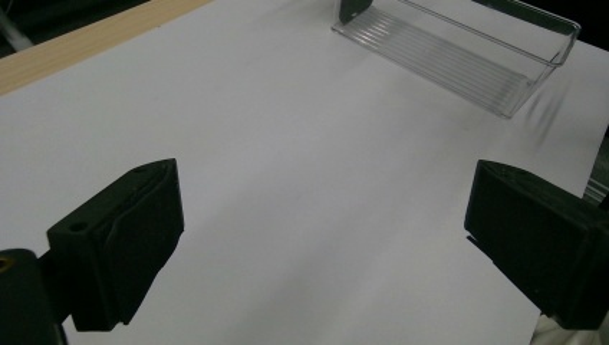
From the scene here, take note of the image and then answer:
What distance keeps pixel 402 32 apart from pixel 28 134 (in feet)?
1.467

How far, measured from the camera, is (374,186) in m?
0.285

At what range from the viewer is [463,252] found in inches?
10.02

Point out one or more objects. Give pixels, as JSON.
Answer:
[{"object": "clear tray", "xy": [466, 49]}]

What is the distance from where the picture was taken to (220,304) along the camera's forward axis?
219 mm

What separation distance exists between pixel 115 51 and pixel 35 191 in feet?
0.634

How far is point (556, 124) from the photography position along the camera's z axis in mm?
350

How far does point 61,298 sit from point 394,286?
8.59 inches

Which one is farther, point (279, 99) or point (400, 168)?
point (279, 99)

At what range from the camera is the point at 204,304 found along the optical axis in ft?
0.716

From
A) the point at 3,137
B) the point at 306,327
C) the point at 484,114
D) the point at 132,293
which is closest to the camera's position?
the point at 132,293

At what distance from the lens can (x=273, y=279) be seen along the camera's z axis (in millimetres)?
231

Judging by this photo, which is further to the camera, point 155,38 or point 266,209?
point 155,38

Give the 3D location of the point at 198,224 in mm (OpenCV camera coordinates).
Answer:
(-85, 42, 251)

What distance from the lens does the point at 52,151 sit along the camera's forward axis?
0.919 ft

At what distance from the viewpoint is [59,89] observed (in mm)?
324

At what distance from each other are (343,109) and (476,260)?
19.0 centimetres

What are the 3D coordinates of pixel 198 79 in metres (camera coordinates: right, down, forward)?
(-0.118, -0.104, 0.348)
